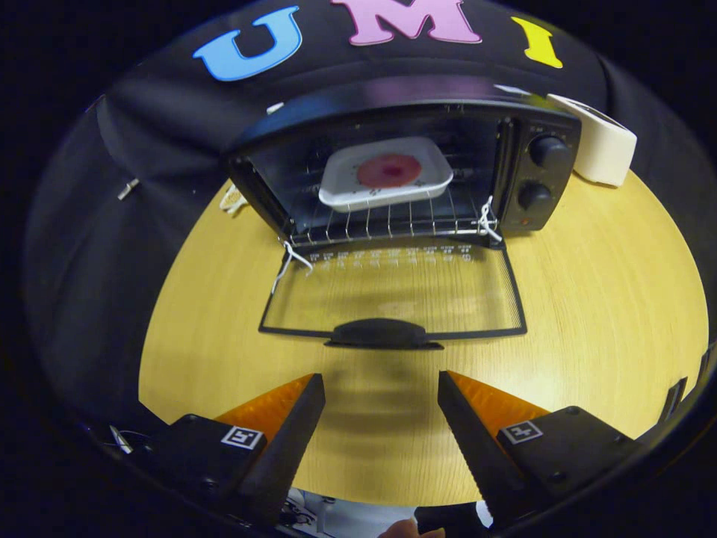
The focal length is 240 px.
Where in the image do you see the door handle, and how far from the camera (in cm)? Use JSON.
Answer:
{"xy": [382, 332], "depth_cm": 25.1}

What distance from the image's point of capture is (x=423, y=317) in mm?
245

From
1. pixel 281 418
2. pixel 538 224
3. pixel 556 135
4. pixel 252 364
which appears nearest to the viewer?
pixel 281 418

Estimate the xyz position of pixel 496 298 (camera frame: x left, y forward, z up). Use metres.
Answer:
(-0.146, 0.229, -0.035)

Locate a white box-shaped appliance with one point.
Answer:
[603,149]

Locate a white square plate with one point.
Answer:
[345,187]

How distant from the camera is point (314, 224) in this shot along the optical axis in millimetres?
307

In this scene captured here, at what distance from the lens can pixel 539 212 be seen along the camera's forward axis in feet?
0.639

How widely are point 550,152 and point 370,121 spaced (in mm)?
150

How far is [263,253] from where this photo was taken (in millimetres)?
379

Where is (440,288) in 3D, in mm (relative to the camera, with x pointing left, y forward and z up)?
(-89, 256, -25)

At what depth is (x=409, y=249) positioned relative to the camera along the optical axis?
295 millimetres

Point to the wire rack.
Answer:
(386, 220)

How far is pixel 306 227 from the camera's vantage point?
31.0 cm

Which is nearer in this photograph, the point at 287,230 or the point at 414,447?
the point at 414,447

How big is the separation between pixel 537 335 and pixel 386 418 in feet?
0.606

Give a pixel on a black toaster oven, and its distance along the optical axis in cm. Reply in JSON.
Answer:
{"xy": [539, 175], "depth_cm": 16.2}

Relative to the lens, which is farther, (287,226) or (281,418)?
(287,226)

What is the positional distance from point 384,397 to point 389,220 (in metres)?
0.214

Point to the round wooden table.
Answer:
(606,314)

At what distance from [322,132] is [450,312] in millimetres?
233

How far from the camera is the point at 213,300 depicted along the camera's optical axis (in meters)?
0.367

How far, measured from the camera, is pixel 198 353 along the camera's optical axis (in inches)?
12.68
